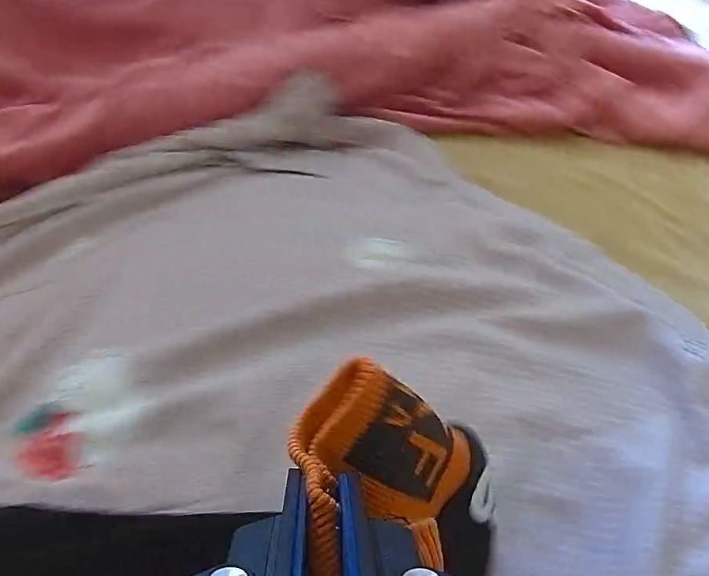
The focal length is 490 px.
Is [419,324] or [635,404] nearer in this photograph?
[635,404]

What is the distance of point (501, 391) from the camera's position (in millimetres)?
228

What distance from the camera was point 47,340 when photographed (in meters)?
0.286

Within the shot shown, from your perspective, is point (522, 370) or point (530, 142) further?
point (530, 142)

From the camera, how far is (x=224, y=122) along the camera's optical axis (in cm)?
45.8

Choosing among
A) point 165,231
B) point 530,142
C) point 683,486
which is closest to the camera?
point 683,486

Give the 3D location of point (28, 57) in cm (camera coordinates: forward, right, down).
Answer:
(43.2, -37.3, -29.5)

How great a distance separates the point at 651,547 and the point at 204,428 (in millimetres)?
215

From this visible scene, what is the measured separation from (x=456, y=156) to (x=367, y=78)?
0.432ft

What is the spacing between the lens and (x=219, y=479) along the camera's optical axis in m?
0.198

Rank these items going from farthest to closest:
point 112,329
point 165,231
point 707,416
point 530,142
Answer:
point 530,142 > point 165,231 > point 112,329 > point 707,416

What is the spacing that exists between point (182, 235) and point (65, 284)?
4.14 inches

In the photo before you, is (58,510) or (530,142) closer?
(58,510)

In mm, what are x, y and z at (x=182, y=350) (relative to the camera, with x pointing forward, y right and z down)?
(255, -95, 33)

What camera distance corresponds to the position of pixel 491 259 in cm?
30.3

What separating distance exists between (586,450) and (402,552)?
0.513 feet

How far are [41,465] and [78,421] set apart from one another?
0.033 meters

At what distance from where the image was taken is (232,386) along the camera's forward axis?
237mm

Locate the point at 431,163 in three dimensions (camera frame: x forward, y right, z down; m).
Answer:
(0.422, 0.069, -0.113)

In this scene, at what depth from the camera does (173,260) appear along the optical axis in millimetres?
342

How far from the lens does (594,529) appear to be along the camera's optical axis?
0.550 ft

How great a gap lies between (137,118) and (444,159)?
303 mm

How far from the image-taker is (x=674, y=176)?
0.423 metres
